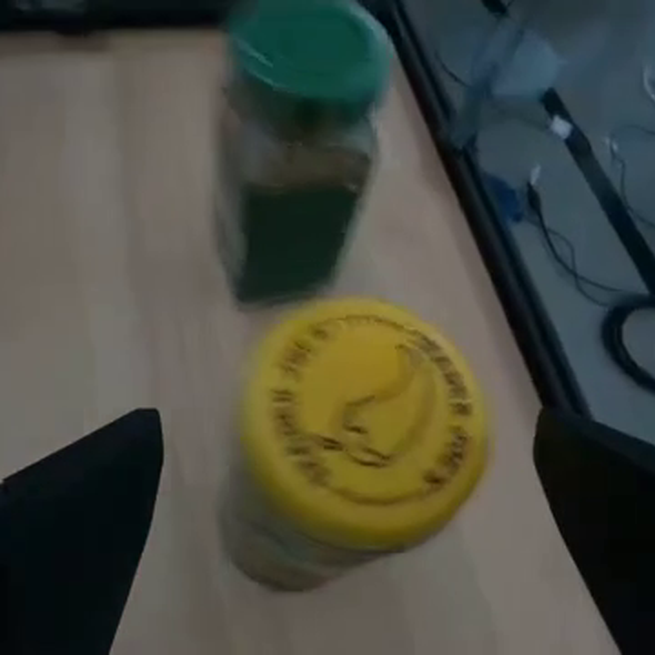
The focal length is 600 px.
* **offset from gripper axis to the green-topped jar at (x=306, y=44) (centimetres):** 1 left, 7 up
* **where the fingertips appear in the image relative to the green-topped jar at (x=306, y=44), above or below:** below
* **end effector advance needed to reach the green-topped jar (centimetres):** 8
